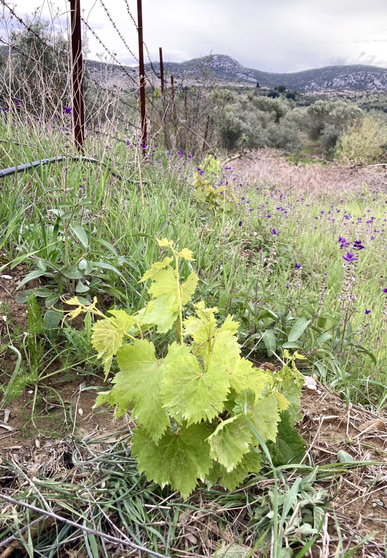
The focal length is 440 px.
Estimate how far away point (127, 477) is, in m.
0.820
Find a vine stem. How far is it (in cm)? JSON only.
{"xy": [179, 298], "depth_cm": 78.7}
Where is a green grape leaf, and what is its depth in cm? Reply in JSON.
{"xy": [139, 387], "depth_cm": 74.1}
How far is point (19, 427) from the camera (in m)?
0.960
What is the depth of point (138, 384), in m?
0.745
